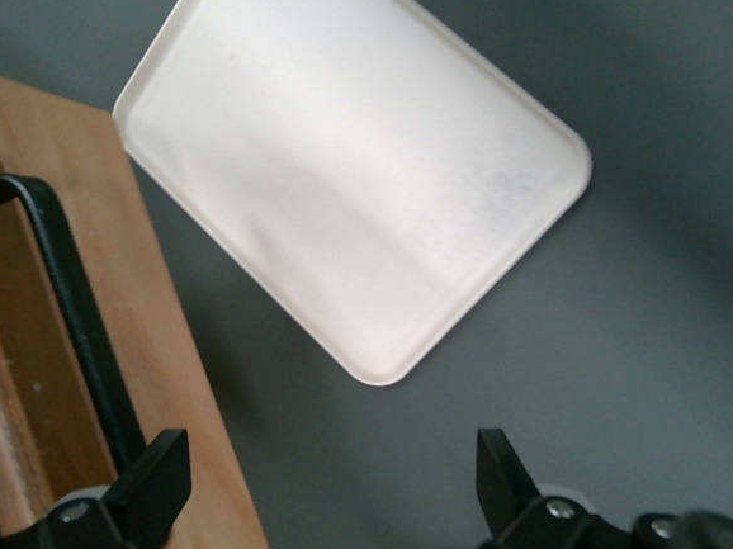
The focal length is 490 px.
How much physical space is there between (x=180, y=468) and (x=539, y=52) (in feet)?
1.248

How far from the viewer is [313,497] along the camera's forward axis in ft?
1.552

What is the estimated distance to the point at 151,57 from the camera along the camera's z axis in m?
0.462

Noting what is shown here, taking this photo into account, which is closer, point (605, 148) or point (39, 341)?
point (39, 341)

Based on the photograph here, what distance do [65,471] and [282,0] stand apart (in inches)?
15.85

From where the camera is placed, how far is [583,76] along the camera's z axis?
371 mm

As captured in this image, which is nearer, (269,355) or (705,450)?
(705,450)

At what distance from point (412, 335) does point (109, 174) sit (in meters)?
0.264

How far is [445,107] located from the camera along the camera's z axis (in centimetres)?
40.0

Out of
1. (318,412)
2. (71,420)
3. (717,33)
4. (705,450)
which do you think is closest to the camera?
(71,420)

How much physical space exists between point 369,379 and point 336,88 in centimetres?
25.9

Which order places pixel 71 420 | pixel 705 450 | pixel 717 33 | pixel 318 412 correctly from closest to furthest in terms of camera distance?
1. pixel 71 420
2. pixel 717 33
3. pixel 705 450
4. pixel 318 412

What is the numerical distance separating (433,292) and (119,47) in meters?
0.390

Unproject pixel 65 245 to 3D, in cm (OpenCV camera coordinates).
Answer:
(-12.5, -1.2, 20.0)

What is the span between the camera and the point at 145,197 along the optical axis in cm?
48.7

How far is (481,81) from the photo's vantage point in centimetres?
39.0

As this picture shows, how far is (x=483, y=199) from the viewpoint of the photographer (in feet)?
1.311

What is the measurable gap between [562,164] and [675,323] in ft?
0.490

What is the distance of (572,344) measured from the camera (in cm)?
39.5

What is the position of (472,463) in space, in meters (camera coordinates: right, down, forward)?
(0.092, 0.165, 0.428)

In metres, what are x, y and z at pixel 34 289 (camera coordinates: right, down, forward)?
(-0.141, 0.006, 0.204)

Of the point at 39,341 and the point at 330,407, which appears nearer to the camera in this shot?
the point at 39,341

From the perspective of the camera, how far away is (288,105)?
17.14 inches
